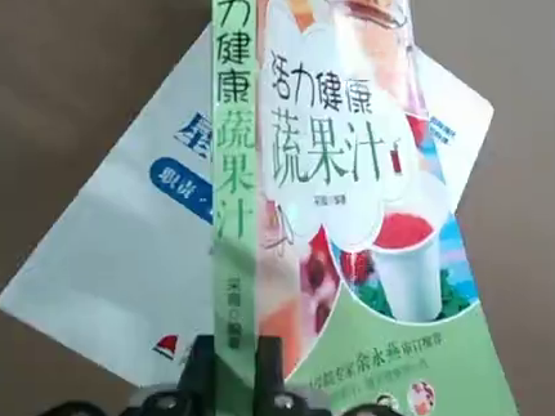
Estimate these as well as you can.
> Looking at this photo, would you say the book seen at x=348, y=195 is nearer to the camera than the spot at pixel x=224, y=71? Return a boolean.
False
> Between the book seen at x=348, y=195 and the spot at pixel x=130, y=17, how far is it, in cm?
I get 16.6 cm.
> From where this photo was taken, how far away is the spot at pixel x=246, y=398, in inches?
The depth is 5.5 in.
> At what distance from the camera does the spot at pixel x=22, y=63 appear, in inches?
It's roughly 10.0 in from the lens.
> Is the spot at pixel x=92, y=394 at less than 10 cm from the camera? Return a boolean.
False
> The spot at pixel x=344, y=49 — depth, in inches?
9.8 in or so.
